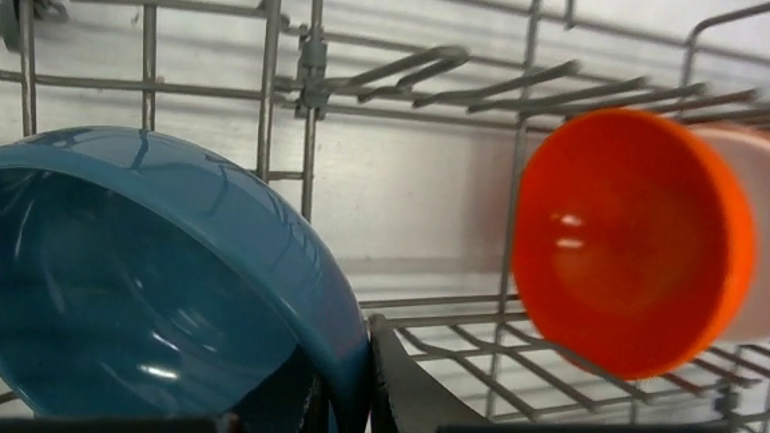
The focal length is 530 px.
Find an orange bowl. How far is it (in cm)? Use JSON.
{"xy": [635, 249], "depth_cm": 23.4}
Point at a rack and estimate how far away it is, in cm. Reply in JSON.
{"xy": [504, 337], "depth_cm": 30.2}
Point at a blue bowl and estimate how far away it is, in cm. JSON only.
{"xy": [124, 273], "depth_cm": 15.8}
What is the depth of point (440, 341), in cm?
28.7
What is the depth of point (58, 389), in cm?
14.8
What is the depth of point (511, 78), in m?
0.275
